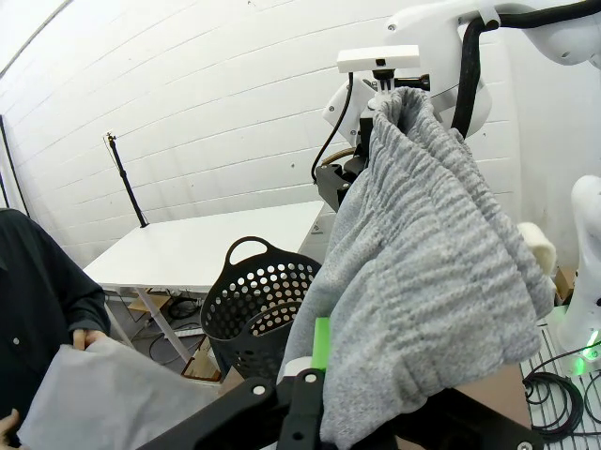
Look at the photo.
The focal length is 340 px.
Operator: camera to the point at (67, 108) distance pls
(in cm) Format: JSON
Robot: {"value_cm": 191.9}
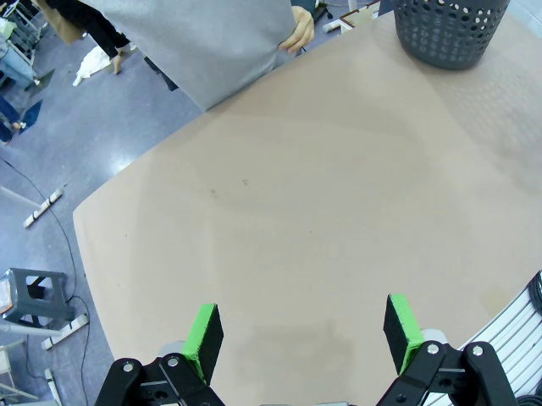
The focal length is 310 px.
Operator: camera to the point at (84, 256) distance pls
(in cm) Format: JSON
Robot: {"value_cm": 53.8}
